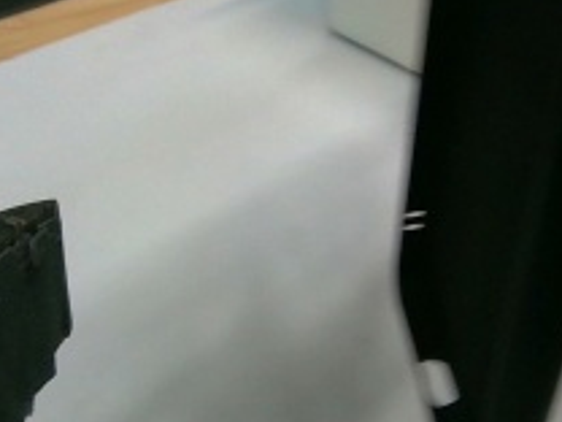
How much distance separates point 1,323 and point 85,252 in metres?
0.201

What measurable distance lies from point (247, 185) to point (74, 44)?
0.616 ft

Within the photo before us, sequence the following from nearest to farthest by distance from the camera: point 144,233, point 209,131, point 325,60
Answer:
point 144,233 < point 209,131 < point 325,60

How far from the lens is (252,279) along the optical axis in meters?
0.259

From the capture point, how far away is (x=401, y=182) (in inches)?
12.04

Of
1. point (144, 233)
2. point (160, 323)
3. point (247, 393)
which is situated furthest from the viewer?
point (144, 233)

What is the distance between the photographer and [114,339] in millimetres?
237

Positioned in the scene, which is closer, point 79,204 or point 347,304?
point 347,304

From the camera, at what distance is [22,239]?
8.0cm

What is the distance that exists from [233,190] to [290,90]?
96 millimetres

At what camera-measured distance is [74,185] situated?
30.1cm

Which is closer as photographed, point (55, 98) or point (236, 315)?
point (236, 315)

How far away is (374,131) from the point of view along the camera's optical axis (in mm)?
336

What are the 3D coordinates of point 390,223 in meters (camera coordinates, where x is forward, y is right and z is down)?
(0.285, 0.053, 0.006)

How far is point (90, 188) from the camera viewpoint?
0.300 m

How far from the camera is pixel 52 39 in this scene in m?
0.444

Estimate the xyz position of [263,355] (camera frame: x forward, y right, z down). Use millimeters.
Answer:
(233, -7, 57)

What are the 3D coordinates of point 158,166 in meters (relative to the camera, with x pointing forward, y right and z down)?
(0.312, -0.065, -0.024)

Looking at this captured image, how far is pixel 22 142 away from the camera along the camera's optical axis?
32.5cm

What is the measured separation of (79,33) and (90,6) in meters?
0.085

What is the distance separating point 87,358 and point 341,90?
0.723ft

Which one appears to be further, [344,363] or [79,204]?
[79,204]

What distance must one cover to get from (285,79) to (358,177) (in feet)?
0.325
